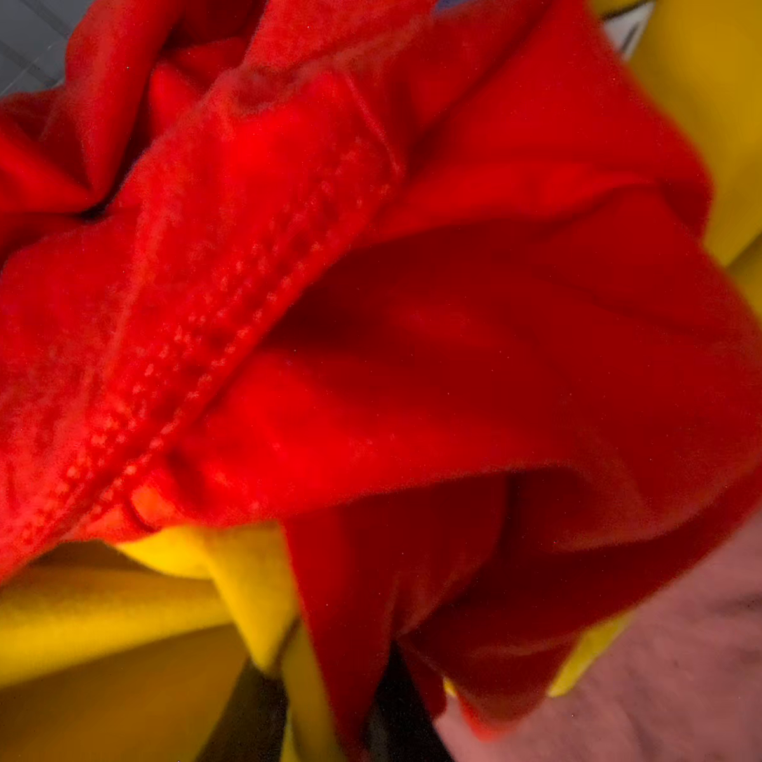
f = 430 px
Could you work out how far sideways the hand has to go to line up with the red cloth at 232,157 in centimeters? About 1.2 cm to the left, I think.
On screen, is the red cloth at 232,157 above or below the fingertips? In the picture, the red cloth at 232,157 is above the fingertips.
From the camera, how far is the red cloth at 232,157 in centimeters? About 5.8 cm.
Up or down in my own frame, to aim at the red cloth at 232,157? Direction: up.
